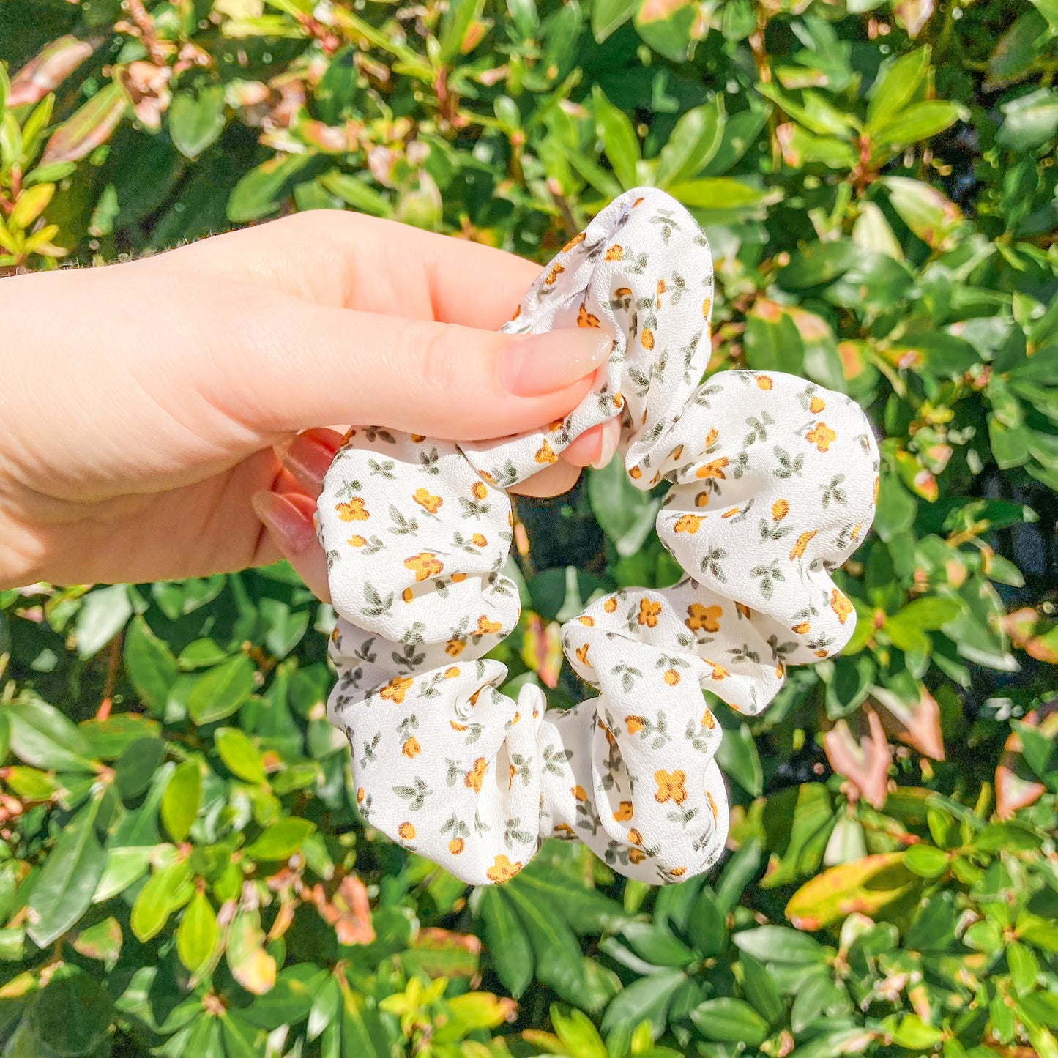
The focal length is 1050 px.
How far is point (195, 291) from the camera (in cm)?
20.0
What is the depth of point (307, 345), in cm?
19.0
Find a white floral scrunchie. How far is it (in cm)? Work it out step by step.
Location: (624, 643)
Edge pixels: (439, 860), (703, 236)
Apparent size = sqrt((703 - 439)^2 + (860 - 236)^2) = 678 px
Real size ≈ 12.4 cm
Depth = focal length * real size / apparent size = 1050 * 12.4 / 678 = 19.2 cm
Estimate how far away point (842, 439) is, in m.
0.186
